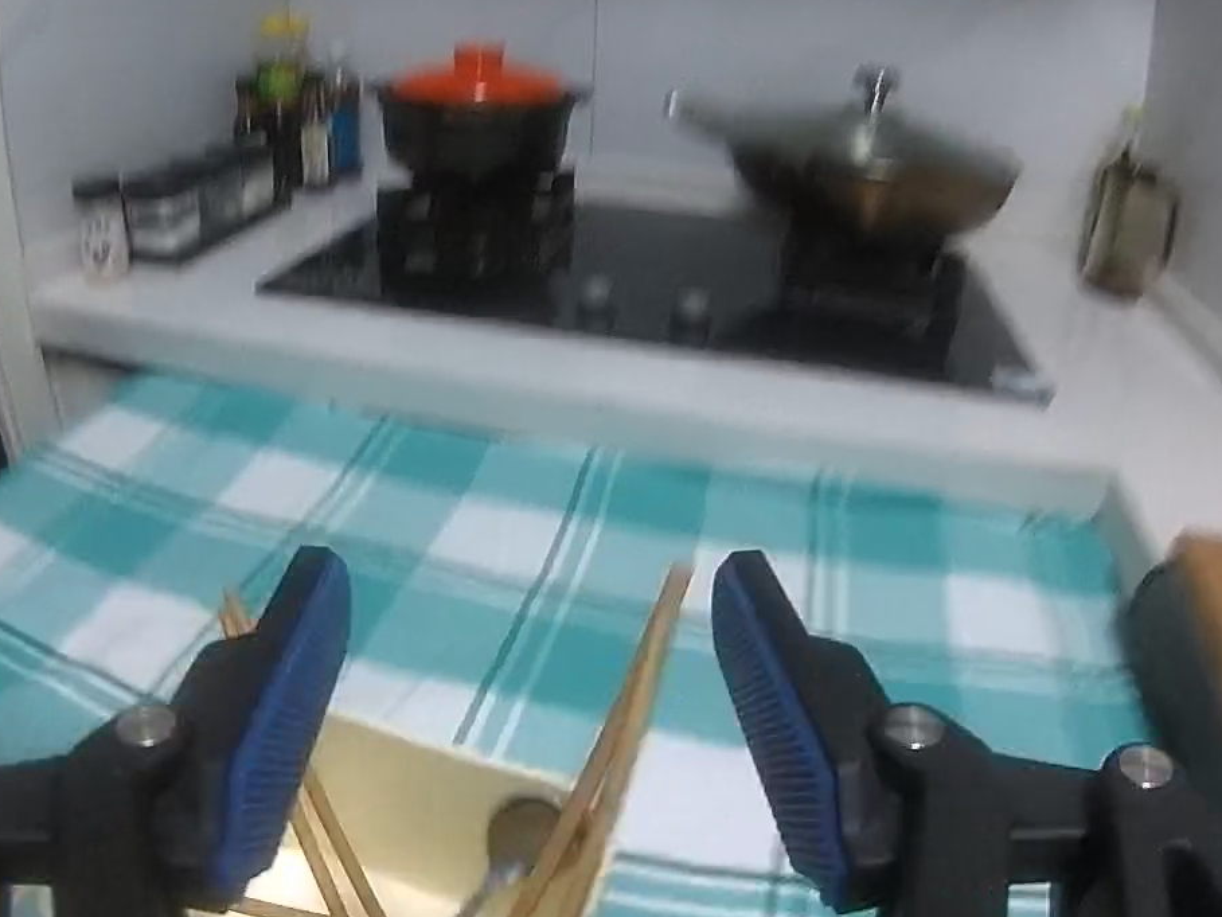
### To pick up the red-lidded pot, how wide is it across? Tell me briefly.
Approximately 7.8 inches.

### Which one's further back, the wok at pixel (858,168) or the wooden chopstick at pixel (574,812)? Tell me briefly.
The more distant is the wok.

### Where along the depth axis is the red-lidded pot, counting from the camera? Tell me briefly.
Somewhere near 31.7 inches.

